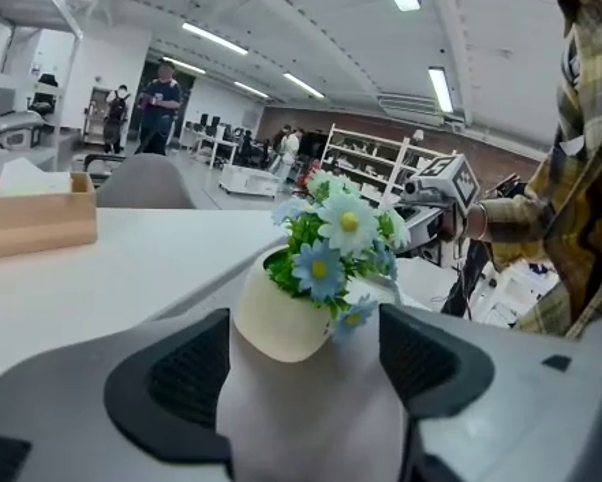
Taking the point at (434, 43) as the reference, how far behind it is the point at (384, 48) in depth? A rough figure will do. Write numbers in words.
Answer: fifty-six centimetres
How much distance separates the camera from the point at (163, 124)? A rough figure will do. Write numbers in words.
Answer: two hundred fifteen centimetres
From the camera's point of view, is the point at (235, 93) more than 200 centimetres away?
Answer: yes
Determine the additional camera distance of the point at (242, 38) over the point at (475, 53). A rough figure will do. Write numbers in words.
Answer: one hundred thirty-nine centimetres
Please compute the straight-line distance between the point at (235, 93) and the point at (163, 124). A rough figure will do. Write numbers in words.
Answer: two hundred ninety-seven centimetres
Would you say the point at (422, 53) lies more than 80 centimetres from where the camera is?
Answer: yes
